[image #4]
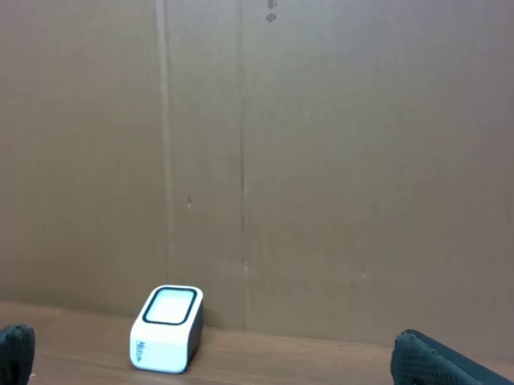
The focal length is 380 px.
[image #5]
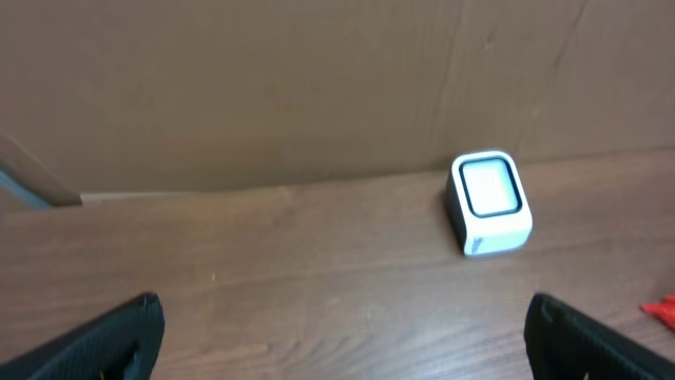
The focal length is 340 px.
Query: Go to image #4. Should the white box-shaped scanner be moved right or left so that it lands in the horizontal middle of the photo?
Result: right
